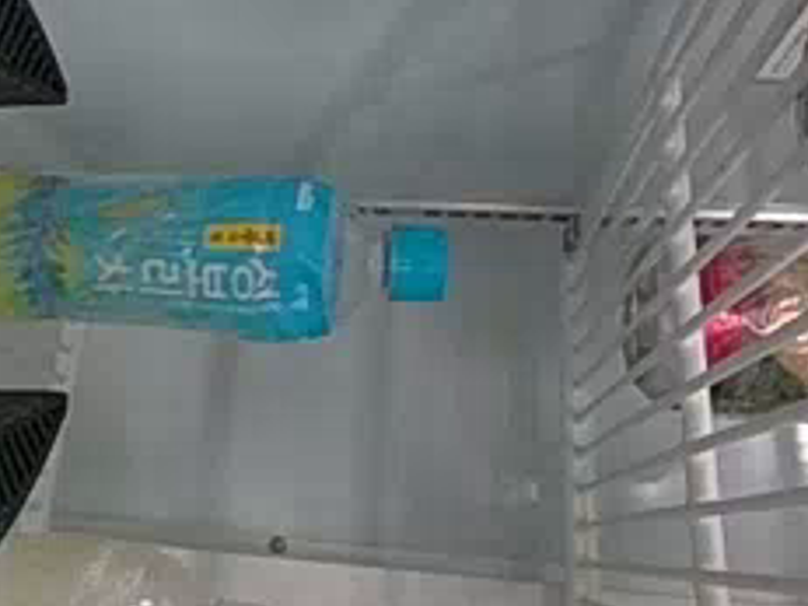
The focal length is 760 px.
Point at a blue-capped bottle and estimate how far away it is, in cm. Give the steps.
Location: (232, 253)
Edges: (192, 325), (196, 178)
Size in the image = √((196 - 192)² + (325 - 178)²) = 147 px
Real size ≈ 5.7 cm
Distance = focal length · real size / size in the image = 760 · 5.7 / 147 = 29.5 cm
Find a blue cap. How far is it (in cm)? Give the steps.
Location: (417, 260)
Edges: (416, 229), (416, 299)
Size in the image = 299 - 229 = 70 px
Real size ≈ 2.7 cm
Distance = focal length · real size / size in the image = 760 · 2.7 / 70 = 29.3 cm
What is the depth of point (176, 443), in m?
0.433
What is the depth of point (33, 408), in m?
0.171
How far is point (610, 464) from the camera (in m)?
0.397
